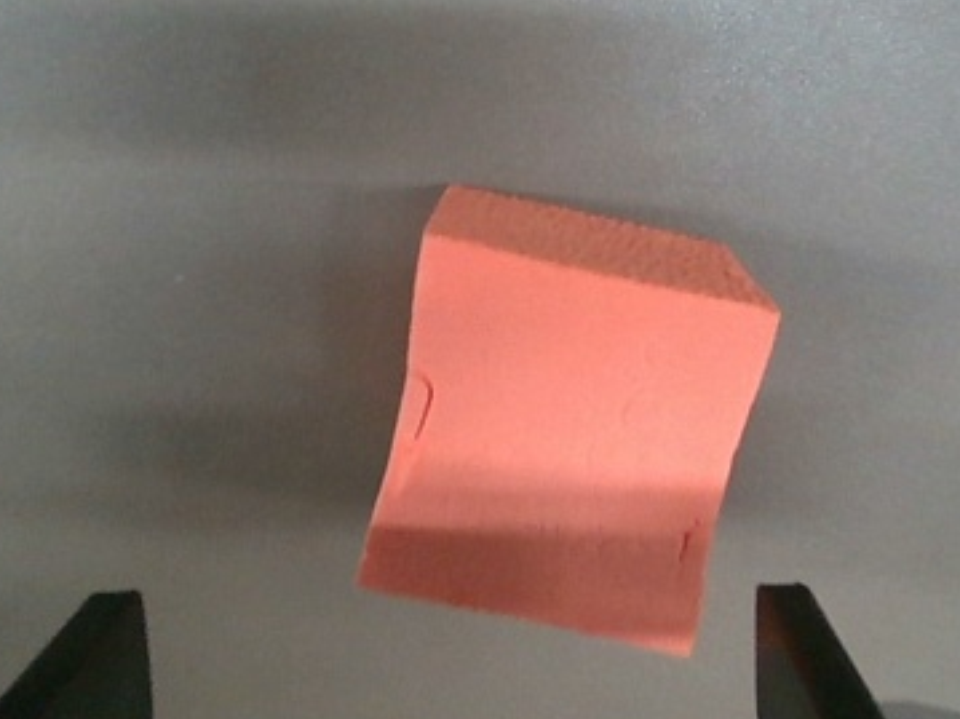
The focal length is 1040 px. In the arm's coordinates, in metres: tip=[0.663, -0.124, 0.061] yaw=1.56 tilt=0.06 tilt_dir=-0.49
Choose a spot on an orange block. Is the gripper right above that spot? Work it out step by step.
Orange block: pixel (570, 420)
Where the gripper would land: (465, 539)
Error right in the image ≈ 0.019 m
Error up in the image ≈ 0.022 m
Image right, in the arm's axes = (cos(yaw), sin(yaw)) = (cos(1.56), sin(1.56)) = (0.011, 1.000)
Image up, in the arm's axes = (-sin(yaw), cos(yaw)) = (-1.000, 0.011)
Move = error right × image right + error up × image up = 0.019 × (0.011, 1.000) + 0.022 × (-1.000, 0.011) = (-0.022, 0.019) m
New position = tip + move = (0.663, -0.124) + (-0.022, 0.019) = (0.641, -0.105) m
Distance to move = √((-0.022)² + 0.019²) = 0.029 m
Lined up (within 0.02 m)? 0.029 ≥ 0.02, so no
